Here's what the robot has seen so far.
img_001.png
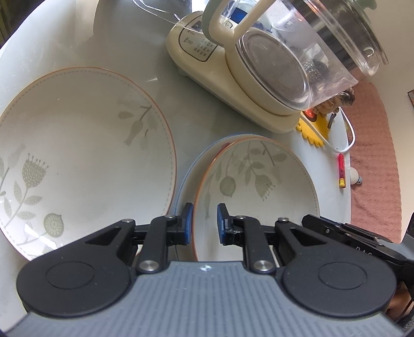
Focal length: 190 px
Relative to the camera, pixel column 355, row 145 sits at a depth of 121.5 cm.
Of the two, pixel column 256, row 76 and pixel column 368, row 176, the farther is pixel column 368, row 176.
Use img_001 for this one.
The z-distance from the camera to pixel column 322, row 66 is 16.8 cm.
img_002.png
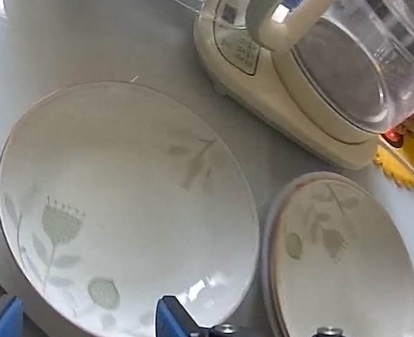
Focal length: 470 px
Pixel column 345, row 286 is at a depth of 39.6 cm.
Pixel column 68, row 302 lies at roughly 25.4 cm from the camera.
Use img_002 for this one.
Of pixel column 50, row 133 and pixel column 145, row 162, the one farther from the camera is pixel column 145, row 162.
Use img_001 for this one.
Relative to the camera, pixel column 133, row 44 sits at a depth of 21.0 cm.
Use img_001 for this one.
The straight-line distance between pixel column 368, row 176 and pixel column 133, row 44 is 159.1 cm.
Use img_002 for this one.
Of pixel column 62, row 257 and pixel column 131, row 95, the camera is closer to pixel column 62, row 257.
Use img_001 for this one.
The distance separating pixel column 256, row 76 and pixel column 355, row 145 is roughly 150.6 cm.
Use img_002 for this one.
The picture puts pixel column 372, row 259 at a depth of 42.3 cm.
